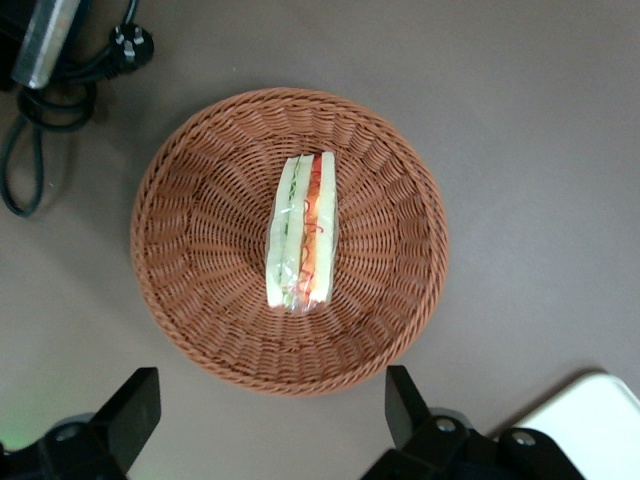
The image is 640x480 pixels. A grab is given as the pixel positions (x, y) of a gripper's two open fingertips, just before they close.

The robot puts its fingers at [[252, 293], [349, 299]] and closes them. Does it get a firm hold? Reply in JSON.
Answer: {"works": true}

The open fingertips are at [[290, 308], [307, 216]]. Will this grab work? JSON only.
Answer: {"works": false, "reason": "slips"}

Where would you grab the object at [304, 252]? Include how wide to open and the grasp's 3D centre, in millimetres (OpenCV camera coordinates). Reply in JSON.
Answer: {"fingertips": [[250, 263], [348, 264]], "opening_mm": 78, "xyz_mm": [-19, 15, 308]}

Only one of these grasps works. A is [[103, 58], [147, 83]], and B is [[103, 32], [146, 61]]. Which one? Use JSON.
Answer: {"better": "B", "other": "slips"}

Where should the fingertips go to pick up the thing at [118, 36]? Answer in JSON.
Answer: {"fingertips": [[101, 32], [148, 60]]}

